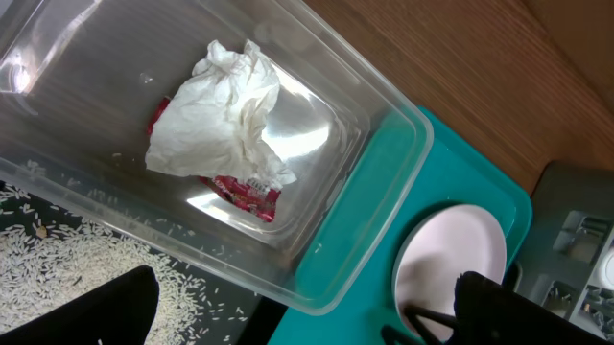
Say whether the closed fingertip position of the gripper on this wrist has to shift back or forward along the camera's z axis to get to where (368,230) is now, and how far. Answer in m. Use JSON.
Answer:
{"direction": "forward", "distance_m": 0.167}

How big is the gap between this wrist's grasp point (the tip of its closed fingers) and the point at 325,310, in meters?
0.169

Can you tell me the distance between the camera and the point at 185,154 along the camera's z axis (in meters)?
0.243

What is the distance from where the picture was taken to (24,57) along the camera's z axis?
241mm

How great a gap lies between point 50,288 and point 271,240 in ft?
0.651

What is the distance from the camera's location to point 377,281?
0.390 metres

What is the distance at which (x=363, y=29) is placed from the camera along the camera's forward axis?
340 millimetres

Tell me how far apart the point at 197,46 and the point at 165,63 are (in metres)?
0.032

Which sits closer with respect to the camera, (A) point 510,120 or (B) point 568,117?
(A) point 510,120

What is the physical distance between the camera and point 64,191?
244mm

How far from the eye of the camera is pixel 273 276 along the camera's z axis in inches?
12.90

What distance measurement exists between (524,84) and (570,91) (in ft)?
0.327

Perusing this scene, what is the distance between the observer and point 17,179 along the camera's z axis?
0.226 meters

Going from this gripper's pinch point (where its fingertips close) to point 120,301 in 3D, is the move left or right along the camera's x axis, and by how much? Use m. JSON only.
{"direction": "left", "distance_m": 0.046}

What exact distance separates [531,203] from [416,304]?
24.0 centimetres

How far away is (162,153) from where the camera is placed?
0.766ft

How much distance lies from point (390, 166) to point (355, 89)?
0.291 ft

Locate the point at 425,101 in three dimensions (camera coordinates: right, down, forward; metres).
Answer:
(0.142, -0.088, 0.381)

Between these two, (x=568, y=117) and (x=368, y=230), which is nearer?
(x=368, y=230)

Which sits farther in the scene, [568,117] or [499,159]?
[568,117]

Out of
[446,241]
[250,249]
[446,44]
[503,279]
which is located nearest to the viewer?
[250,249]

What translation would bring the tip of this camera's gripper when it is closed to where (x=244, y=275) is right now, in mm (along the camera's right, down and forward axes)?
(-48, 43, 136)

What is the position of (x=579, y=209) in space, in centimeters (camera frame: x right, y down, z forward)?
(36.4, 4.9, 41.5)

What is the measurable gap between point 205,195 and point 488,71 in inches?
15.23

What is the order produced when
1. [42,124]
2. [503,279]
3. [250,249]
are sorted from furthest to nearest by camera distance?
1. [503,279]
2. [250,249]
3. [42,124]

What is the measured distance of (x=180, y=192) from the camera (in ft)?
0.970

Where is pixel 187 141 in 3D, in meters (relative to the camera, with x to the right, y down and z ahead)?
(-0.096, -0.025, 0.244)
